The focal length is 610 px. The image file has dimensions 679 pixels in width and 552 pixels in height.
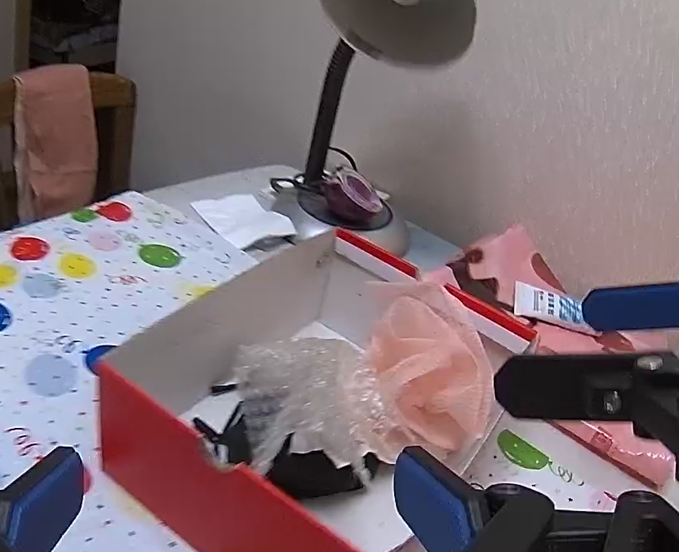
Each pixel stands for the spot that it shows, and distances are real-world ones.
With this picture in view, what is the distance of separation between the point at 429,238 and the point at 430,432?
16.74 inches

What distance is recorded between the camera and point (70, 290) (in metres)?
0.568

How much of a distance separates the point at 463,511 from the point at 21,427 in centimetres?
41.5

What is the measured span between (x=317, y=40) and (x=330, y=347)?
0.638 m

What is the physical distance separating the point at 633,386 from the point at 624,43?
2.223 feet

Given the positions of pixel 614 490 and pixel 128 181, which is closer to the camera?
pixel 614 490

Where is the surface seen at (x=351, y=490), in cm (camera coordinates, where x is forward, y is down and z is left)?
(44.5, 16.1, -1.2)

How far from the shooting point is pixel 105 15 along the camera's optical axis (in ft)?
10.413

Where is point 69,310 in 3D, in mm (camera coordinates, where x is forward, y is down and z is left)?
(542, 32, 256)

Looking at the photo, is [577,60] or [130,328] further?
[577,60]

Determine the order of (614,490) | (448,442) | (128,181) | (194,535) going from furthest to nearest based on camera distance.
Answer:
(128,181), (614,490), (448,442), (194,535)

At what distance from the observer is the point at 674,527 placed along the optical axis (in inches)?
3.28

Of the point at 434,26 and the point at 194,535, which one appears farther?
the point at 434,26

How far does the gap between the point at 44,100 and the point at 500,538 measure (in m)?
1.153

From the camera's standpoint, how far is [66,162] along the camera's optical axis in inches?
43.14

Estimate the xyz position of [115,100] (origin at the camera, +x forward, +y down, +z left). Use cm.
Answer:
(114.0, -36.0, 44.1)

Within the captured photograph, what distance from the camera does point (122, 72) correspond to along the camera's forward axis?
1.180 meters

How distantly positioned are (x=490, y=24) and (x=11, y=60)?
185.6 cm

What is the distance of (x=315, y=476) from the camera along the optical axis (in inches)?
16.22

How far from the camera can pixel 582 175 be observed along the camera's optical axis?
760mm

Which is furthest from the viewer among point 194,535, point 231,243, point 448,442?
point 231,243

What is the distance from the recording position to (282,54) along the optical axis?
95.4cm

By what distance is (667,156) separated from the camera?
0.684 m
